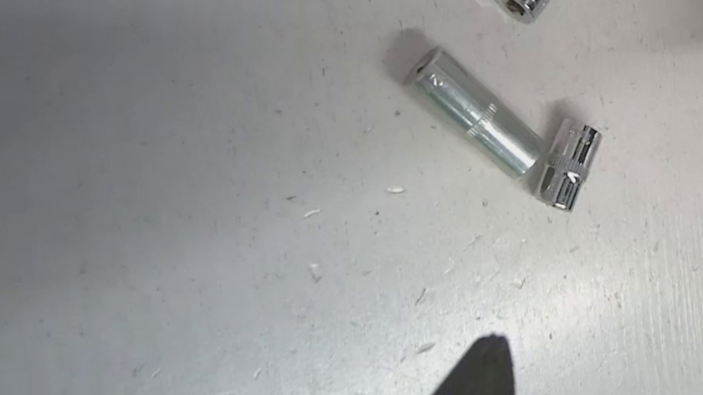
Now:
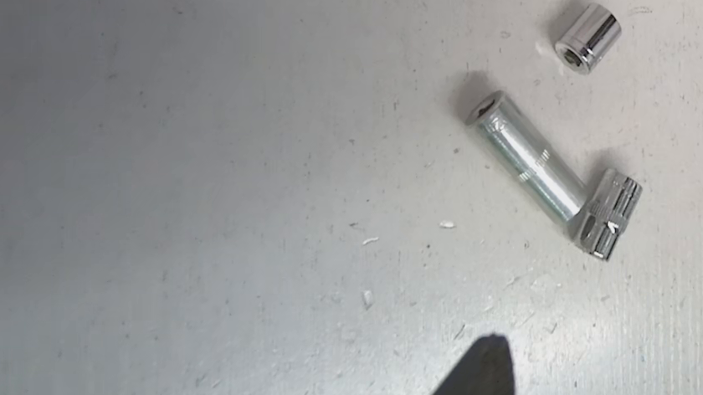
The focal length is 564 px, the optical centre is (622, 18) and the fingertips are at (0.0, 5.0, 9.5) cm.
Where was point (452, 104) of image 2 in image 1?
[387, 65]
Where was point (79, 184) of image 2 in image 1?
out of view
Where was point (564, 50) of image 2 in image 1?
[505, 0]
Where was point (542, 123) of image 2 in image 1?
[489, 77]
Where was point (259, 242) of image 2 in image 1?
[187, 225]
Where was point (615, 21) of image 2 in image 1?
out of view
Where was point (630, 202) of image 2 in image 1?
[590, 149]
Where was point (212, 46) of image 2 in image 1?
[106, 23]
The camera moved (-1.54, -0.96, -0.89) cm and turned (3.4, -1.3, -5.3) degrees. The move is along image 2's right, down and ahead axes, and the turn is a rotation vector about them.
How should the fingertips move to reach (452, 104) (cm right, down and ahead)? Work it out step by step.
Same point in image 1: (387, 65)
Lens distortion: small
Without the rotation = (387, 65) rotated by (-3.4, 1.3, 5.3) degrees = (396, 77)
Disparity in x = 396 - 452 = -56 px
Pixels from centre = 396 - 622 = -226 px
Depth = (focal length · move right - pixels from centre · move ahead) / disparity = (564 · (-1.54) - (-226) · (-0.89)) / (-56) = (-868.56 - 201.14) / (-56) = -1069.7 / (-56) = 19.1 cm
Right of the camera ≈ -5.8 cm
Down from the camera ≈ 2.7 cm
Offset = (right, down, depth) - fingertips = (-5.8, 2.7, 19.1) - (0.0, 5.0, 9.5) = (-5.8, -2.3, 9.6) cm
Would closing now pinch that exact spot? no
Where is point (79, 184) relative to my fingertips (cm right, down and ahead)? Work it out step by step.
Same point in image 1: out of view, so can't triangulate
Depth ≈ 13.8 cm
Right of the camera ≈ -13.4 cm
Down from the camera ≈ 3.8 cm
Offset = (right, down, depth) - fingertips = (-13.4, 3.8, 13.8) - (0.0, 5.0, 9.5) = (-13.4, -1.2, 4.3) cm
Would closing now pinch that exact spot? no
